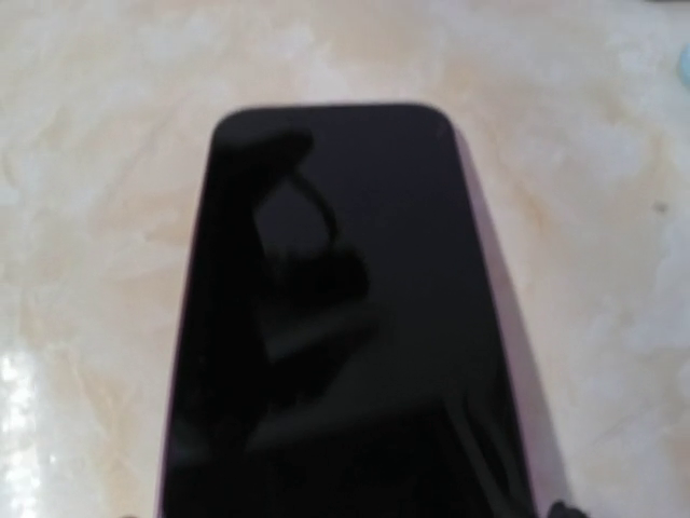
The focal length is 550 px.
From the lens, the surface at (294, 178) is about 6.0 inches away.
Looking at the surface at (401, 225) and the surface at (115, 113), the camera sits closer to the surface at (401, 225).
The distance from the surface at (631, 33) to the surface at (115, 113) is 7.8 inches.
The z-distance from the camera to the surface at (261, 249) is 5.5 inches.
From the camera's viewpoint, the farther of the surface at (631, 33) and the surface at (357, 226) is the surface at (631, 33).
